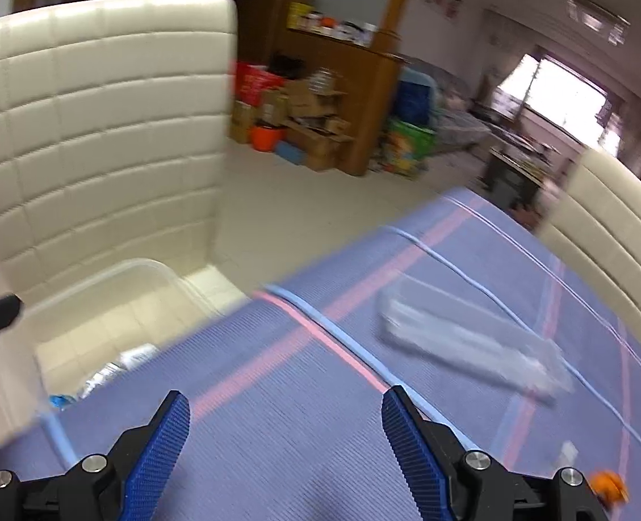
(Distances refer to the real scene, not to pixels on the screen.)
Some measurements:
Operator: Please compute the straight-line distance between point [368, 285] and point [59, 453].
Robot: Roughly 23.6 cm.
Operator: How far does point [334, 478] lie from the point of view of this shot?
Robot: Roughly 14.9 cm.
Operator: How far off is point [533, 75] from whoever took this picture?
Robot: Roughly 425.4 cm.
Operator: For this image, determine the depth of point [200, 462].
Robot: Roughly 13.7 cm.
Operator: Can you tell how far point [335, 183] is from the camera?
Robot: Roughly 217.7 cm.
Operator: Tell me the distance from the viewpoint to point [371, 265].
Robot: Roughly 29.1 cm.
